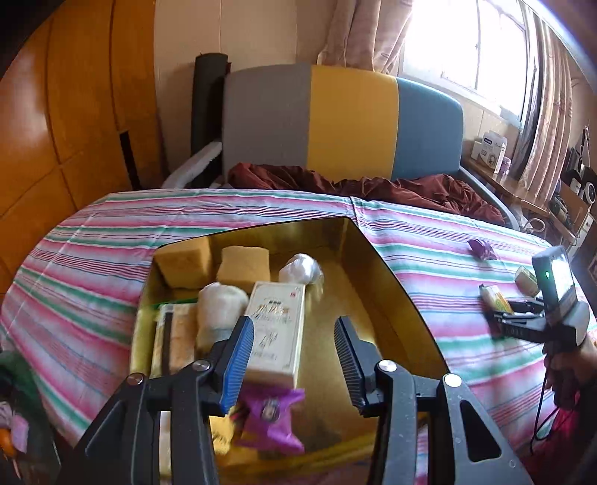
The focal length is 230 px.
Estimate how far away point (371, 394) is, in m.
0.066
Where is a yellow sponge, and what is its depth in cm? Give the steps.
Position in the image: (243, 266)
Edges: (219, 268), (269, 271)
Size in the image = √((269 - 219)² + (271 - 268)²) = 50 px
Physical size ≈ 6.1 cm
Depth = focal length · physical size / size in the image = 230 · 6.1 / 50 = 28.1 cm
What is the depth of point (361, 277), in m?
0.298
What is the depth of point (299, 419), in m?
0.172
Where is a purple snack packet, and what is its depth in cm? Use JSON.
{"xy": [268, 430], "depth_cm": 13.3}
